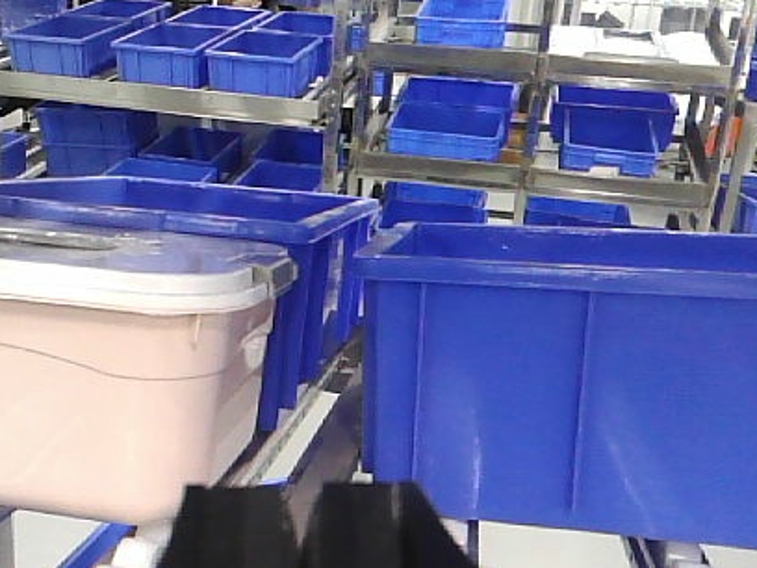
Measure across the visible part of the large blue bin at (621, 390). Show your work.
True size ~ 17.0 cm
Opposite edges: (614, 534), (628, 270)
Apparent size = sqrt((628 - 614)**2 + (534 - 270)**2) = 264 px
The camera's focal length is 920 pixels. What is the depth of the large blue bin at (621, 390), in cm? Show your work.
Depth = focal length * true size / apparent size = 920 * 17.0 / 264 = 59.2 cm
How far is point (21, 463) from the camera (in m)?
0.523
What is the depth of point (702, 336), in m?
0.541
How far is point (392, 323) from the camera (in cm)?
57.7
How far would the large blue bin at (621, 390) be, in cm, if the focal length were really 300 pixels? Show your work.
Depth = focal length * true size / apparent size = 300 * 17.0 / 264 = 19.3 cm
